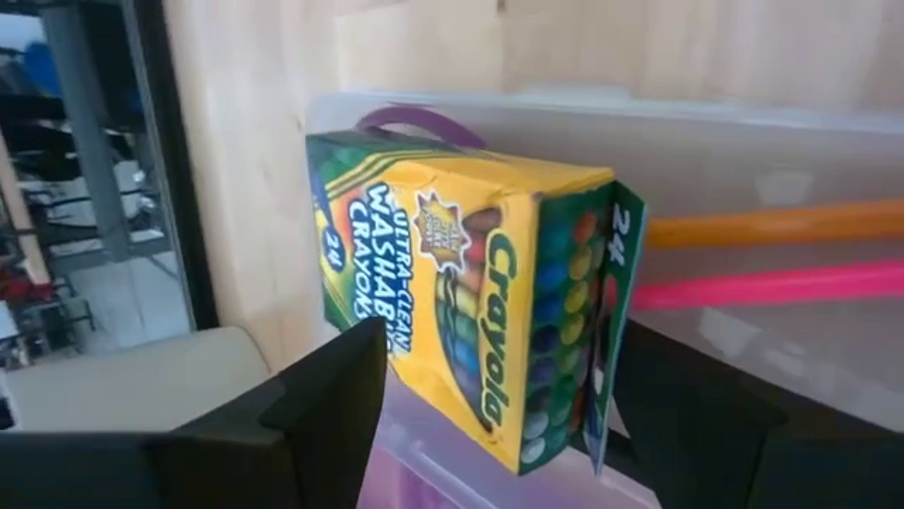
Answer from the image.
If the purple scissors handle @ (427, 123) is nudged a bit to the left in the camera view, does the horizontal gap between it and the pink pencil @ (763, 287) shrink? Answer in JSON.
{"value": "no"}

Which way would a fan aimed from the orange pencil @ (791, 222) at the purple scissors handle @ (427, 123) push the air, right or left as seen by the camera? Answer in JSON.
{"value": "left"}

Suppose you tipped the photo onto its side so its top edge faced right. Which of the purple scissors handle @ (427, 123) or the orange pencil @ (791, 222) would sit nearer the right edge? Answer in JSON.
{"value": "the purple scissors handle"}

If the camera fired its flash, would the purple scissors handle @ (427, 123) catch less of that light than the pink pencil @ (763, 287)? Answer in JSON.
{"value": "yes"}

